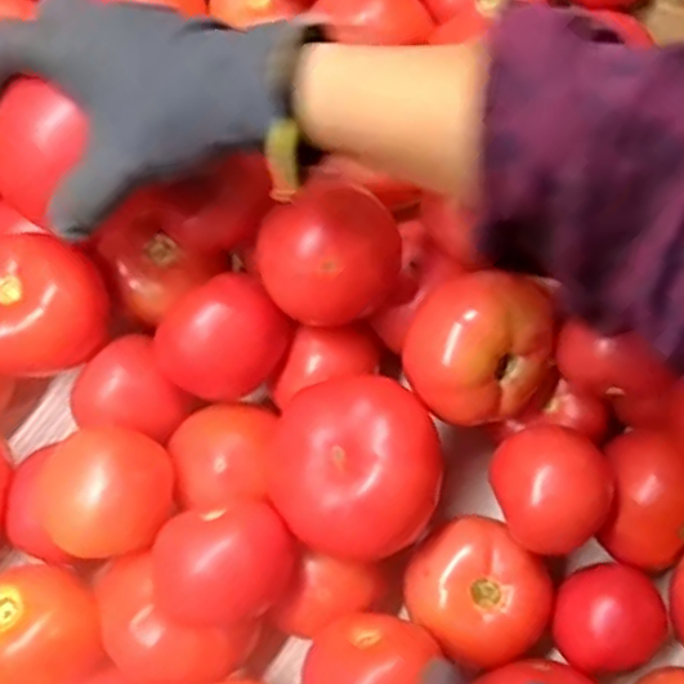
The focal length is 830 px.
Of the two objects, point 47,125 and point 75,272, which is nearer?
point 47,125

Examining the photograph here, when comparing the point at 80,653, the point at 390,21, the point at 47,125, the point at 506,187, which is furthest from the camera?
the point at 390,21

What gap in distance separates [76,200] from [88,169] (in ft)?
0.056

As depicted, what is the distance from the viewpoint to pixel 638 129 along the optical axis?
0.937ft

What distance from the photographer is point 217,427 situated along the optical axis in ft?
1.509

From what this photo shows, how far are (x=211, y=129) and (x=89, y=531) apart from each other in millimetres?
203

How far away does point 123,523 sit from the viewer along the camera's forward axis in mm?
414

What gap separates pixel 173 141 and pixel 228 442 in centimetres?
16.9

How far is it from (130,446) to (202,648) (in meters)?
0.110

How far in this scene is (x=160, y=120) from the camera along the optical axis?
0.356 metres

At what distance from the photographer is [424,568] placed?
0.428 m

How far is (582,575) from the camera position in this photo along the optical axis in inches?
17.13

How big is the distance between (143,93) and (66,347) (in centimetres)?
16.3

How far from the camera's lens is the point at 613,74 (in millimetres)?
294

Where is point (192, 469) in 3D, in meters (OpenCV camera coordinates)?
(-0.079, 0.069, 0.447)

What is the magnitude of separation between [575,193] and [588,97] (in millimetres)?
34

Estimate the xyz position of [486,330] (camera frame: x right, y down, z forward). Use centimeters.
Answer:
(7.1, -0.6, 40.3)

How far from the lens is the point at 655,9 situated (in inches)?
21.41

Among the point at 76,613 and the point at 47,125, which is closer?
the point at 47,125

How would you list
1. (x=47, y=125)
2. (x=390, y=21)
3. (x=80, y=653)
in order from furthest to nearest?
(x=390, y=21)
(x=80, y=653)
(x=47, y=125)

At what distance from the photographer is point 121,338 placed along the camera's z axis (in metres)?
0.487

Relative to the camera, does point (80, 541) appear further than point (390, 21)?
No

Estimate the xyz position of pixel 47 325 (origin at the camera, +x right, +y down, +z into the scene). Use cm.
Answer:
(-15.2, -0.8, 44.7)
